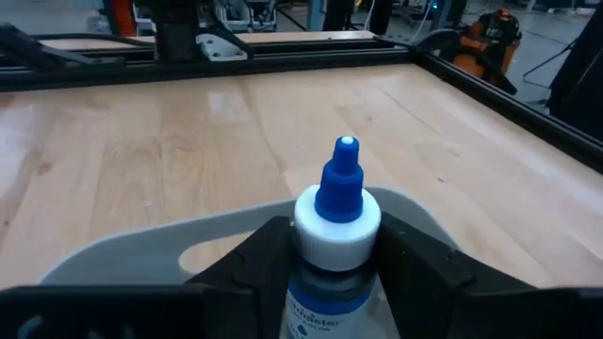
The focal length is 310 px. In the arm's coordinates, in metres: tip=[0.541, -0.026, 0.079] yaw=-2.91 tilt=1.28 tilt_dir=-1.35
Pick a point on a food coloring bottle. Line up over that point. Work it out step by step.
Food coloring bottle: pixel (336, 203)
Spot straight below the gripper: (332, 223)
Error right in the image ≈ -0.001 m
Error up in the image ≈ -0.010 m (measured parallel to the ground, though from here the point appears above the landing spot)
Image right, in the arm's axes = (cos(yaw), sin(yaw)) = (cos(-2.91), sin(-2.91)) = (-0.973, -0.230)
Image up, in the arm's axes = (-sin(yaw), cos(yaw)) = (0.230, -0.973)
Move = error right · image right + error up · image up = -0.001 · (-0.973, -0.230) + (-0.010) · (0.230, -0.973) = (-0.001, 0.010) m
Target = tip + move = (0.541, -0.026) + (-0.001, 0.010) = (0.540, -0.016) m
Distance to move = √((-0.001)² + 0.010²) = 0.010 m
Lined up before the move (within 0.02 m)? 0.010 < 0.02, so yes
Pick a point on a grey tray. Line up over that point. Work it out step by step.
Grey tray: pixel (141, 239)
Spot straight below the gripper: (332, 223)
Error right in the image ≈ -0.068 m
Error up in the image ≈ -0.004 m
Image right, in the arm's axes = (cos(yaw), sin(yaw)) = (cos(-2.91), sin(-2.91)) = (-0.973, -0.230)
Image up, in the arm's axes = (-sin(yaw), cos(yaw)) = (0.230, -0.973)
Move = error right · image right + error up · image up = -0.068 · (-0.973, -0.230) + (-0.004) · (0.230, -0.973) = (0.065, 0.020) m
Target = tip + move = (0.541, -0.026) + (0.065, 0.020) = (0.606, -0.006) m
Distance to move = √(0.065² + 0.020²) = 0.068 m
Lined up before the move (within 0.02 m)? 0.068 ≥ 0.02, so no
